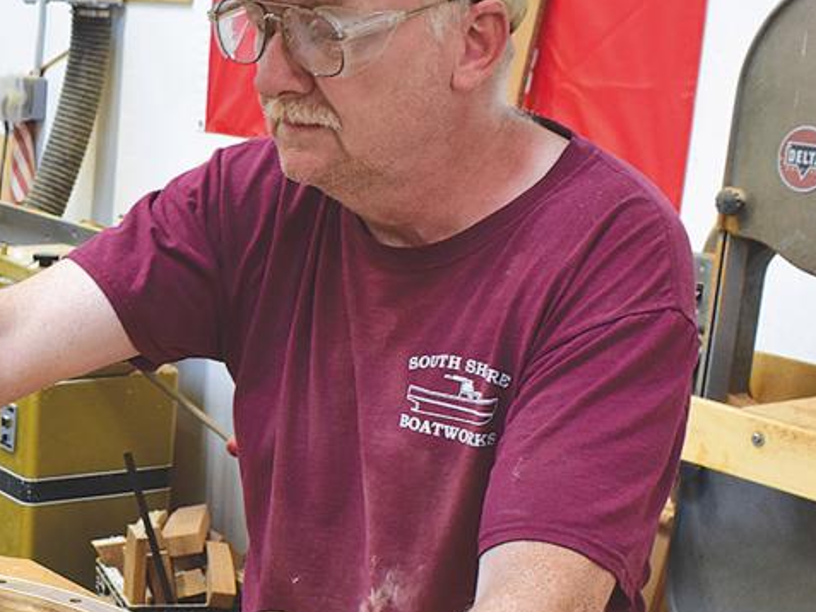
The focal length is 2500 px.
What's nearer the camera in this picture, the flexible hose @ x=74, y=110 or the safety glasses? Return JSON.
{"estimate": "safety glasses"}
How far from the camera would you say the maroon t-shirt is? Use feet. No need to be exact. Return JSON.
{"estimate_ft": 6}
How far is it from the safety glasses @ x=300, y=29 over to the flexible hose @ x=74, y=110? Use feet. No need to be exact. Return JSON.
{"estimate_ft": 8}
